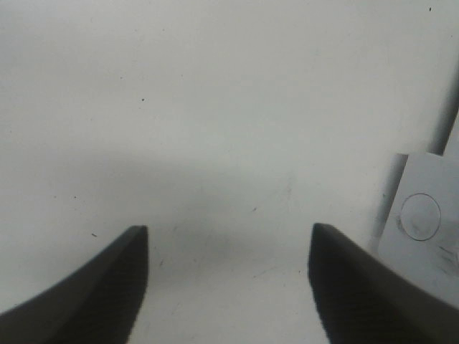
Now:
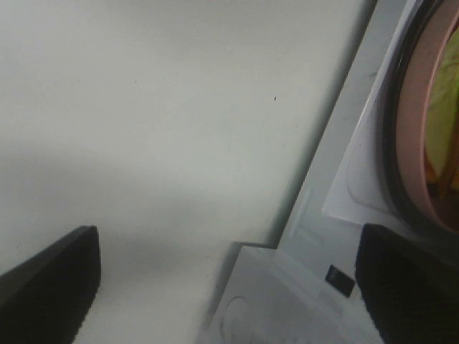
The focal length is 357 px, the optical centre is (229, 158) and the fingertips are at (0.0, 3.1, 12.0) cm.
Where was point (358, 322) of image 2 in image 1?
out of view
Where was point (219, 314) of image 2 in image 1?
[394, 215]
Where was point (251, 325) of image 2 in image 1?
[437, 214]
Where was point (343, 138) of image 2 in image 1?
out of view
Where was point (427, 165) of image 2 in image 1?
out of view
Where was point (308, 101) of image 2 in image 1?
out of view
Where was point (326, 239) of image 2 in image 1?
out of view
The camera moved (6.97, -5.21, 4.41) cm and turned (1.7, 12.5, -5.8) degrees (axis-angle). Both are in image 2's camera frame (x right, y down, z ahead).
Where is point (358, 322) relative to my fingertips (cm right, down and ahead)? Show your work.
Same point in image 1: out of view, so can't triangulate
Estimated depth ≈ 19.2 cm
Right of the camera = (x - centre x) × depth / focal length = (358 - 229) × 19.2 / 357 = 6.9 cm
Down from the camera = (y - centre y) × depth / focal length = (322 - 158) × 19.2 / 357 = 8.8 cm
From the fingertips = (right, down, depth) - fingertips = (6.9, 8.8, 19.2) - (0.0, 3.1, 12.0) = (6.9, 5.7, 7.2) cm
Is that point where the fingertips would close? no
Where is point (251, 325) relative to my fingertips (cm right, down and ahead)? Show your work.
Same point in image 1: (437, 214)
Lens distortion: small
Without the rotation = (437, 214) rotated by (-1.7, -12.5, 5.8) degrees = (338, 235)
Shift in y = 235 - 325 = -90 px
Pixels from centre = 235 - 158 = 77 px
Depth = (focal length × move down - pixels from centre × move ahead) / shift = (357 × (-5.21) - 77 × 4.41) / (-90) = (-1859.97 - 339.57) / (-90) = -2199.54 / (-90) = 24.4 cm
Right of the camera = (x - centre x) × depth / focal length = (251 - 229) × 24.4 / 357 = 1.5 cm
Down from the camera = (y - centre y) × depth / focal length = (325 - 158) × 24.4 / 357 = 11.4 cm
From the fingertips = (right, down, depth) - fingertips = (1.5, 11.4, 24.4) - (0.0, 3.1, 12.0) = (1.5, 8.3, 12.4) cm
Is that point where the fingertips would close? no
